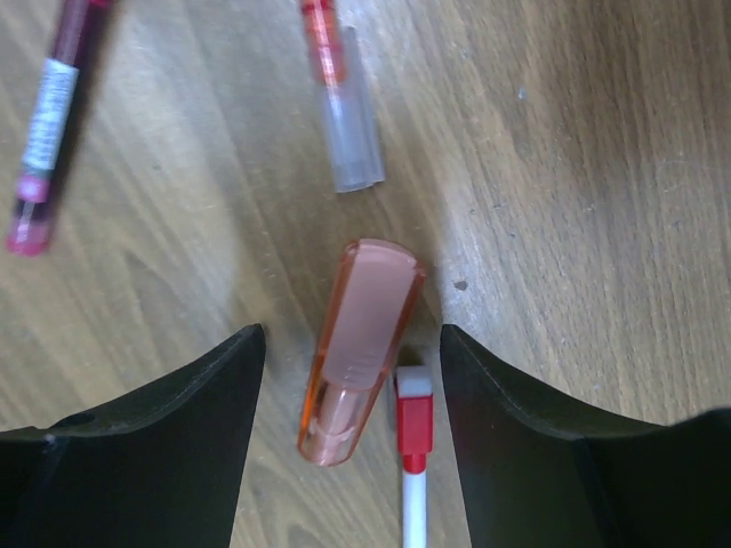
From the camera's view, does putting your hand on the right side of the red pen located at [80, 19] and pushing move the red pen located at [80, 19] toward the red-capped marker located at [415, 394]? No.
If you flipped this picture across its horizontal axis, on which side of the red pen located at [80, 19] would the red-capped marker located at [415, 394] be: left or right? Right.
